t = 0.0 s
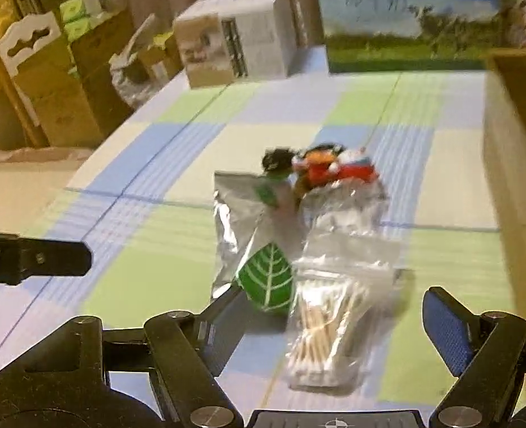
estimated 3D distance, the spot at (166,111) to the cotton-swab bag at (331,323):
20 inches.
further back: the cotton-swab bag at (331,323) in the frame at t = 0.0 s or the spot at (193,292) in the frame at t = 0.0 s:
The spot at (193,292) in the frame at t = 0.0 s.
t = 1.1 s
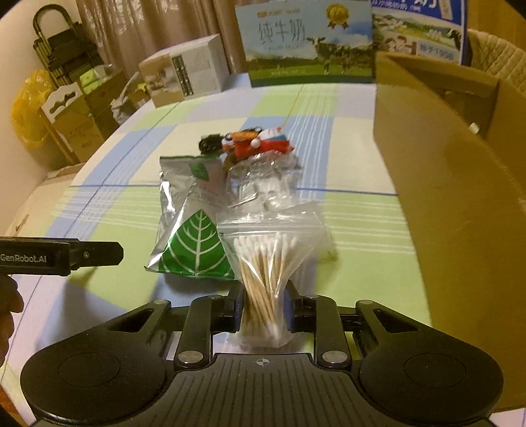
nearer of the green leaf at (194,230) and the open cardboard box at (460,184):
The open cardboard box.
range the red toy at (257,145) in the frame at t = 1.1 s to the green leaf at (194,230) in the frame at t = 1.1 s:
5 inches.
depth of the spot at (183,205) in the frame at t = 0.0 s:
19 inches.
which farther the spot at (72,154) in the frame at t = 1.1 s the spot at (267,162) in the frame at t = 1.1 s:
The spot at (72,154) in the frame at t = 1.1 s.
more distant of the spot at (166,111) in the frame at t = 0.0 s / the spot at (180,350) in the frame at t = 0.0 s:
The spot at (166,111) in the frame at t = 0.0 s.
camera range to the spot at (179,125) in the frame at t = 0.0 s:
25 inches.
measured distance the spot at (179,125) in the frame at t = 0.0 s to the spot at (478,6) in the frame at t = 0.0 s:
19 inches.
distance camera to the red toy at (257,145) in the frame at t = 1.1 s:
10 inches.
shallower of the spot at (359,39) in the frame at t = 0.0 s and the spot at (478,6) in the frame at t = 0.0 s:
The spot at (478,6) in the frame at t = 0.0 s.
